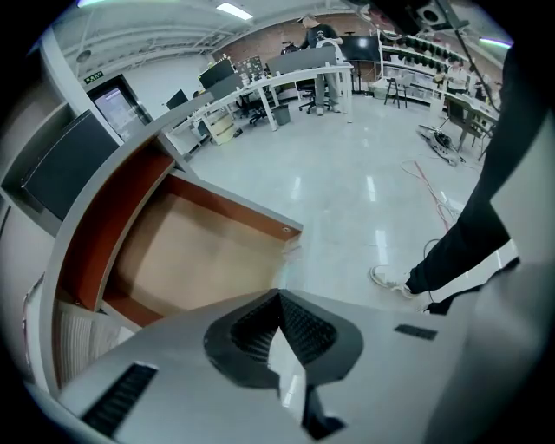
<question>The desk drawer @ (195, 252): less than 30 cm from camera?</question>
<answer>yes</answer>
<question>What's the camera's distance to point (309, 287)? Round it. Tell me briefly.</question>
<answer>It's about 63 cm away.</answer>
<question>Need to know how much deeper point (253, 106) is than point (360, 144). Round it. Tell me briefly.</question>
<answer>Point (253, 106) sits 119 cm further back.</answer>
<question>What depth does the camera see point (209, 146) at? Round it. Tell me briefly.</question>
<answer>Somewhere near 280 cm.</answer>
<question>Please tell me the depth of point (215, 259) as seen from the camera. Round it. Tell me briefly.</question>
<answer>Close to 18 cm.</answer>
